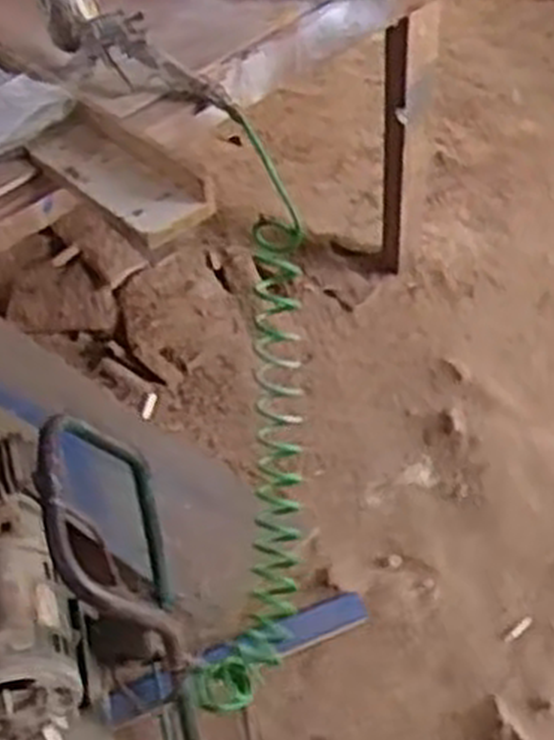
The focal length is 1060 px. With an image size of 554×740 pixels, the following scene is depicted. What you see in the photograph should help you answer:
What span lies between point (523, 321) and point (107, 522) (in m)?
0.862

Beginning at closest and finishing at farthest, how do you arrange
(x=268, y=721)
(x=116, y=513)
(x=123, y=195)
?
(x=123, y=195) < (x=268, y=721) < (x=116, y=513)

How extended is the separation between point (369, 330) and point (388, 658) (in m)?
0.673

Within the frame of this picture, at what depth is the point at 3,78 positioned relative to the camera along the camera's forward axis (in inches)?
48.35

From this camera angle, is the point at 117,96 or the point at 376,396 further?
the point at 376,396

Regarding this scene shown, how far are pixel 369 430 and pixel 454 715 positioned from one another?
53.8 cm

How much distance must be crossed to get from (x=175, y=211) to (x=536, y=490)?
0.991 meters

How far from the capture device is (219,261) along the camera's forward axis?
2.134m

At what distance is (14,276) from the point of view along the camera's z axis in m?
2.058

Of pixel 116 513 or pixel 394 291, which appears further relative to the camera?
pixel 394 291

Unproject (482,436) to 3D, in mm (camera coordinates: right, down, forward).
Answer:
(363, 116, 1922)

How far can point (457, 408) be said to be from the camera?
1976 mm

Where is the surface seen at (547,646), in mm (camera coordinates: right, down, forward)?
(412, 421, 1685)

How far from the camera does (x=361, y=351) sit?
6.977 ft

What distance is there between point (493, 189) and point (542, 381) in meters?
0.530

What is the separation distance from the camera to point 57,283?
205.9cm

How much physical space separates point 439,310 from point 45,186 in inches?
42.44

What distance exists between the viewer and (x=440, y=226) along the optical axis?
2208 millimetres

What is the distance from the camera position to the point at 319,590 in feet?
5.798

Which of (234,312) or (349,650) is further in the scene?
(234,312)

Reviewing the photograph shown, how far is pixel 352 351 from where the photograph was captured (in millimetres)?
2110

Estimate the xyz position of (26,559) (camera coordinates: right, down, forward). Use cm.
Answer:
(-30.8, 23.1, 129.9)

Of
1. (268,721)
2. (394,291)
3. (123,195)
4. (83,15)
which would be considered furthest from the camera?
(394,291)
